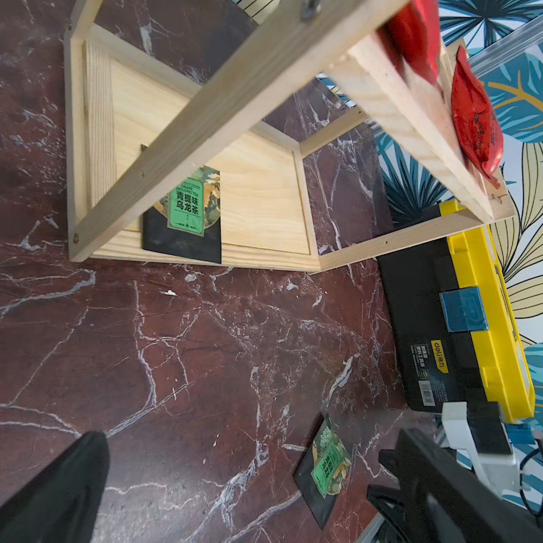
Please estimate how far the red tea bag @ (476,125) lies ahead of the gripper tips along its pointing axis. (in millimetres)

197mm

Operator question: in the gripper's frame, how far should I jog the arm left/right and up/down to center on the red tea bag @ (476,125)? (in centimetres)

Right: 17.6cm; up: 7.6cm

